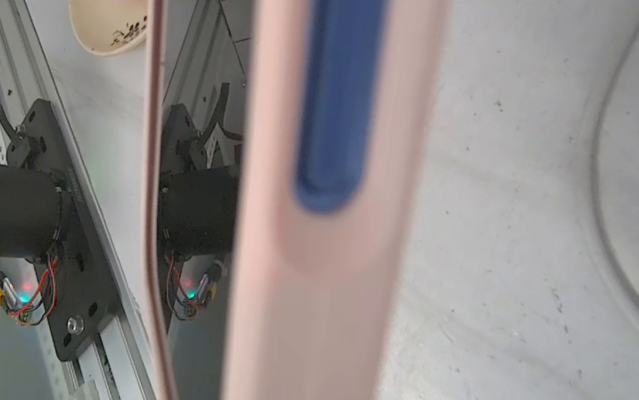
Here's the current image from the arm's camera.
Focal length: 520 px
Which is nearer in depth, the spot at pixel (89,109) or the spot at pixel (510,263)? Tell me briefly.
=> The spot at pixel (510,263) is nearer.
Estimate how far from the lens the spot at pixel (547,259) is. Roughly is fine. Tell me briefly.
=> Roughly 21 cm from the viewpoint.
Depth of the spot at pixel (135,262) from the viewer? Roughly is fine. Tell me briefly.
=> I'd say 32 cm.
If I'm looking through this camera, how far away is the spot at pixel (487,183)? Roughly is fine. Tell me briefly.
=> It's roughly 22 cm from the lens.
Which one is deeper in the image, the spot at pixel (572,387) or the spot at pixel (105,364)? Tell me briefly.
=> The spot at pixel (105,364), by depth.
